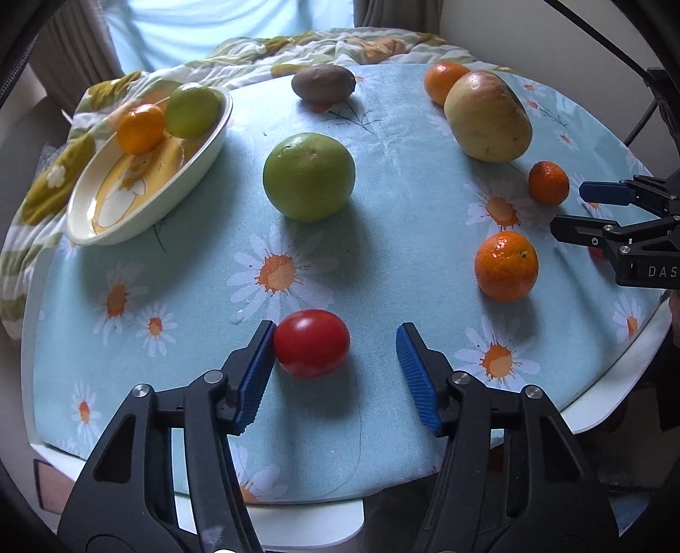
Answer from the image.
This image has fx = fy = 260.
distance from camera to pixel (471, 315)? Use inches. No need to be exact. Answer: Roughly 5 in from the viewpoint.
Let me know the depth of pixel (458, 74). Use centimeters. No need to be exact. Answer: Maybe 18 cm.
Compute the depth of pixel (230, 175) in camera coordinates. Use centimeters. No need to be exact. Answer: That's 18 cm.
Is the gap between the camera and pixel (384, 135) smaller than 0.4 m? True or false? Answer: true
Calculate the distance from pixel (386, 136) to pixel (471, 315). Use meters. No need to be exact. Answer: approx 0.15 m
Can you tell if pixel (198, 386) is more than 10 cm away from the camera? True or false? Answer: false
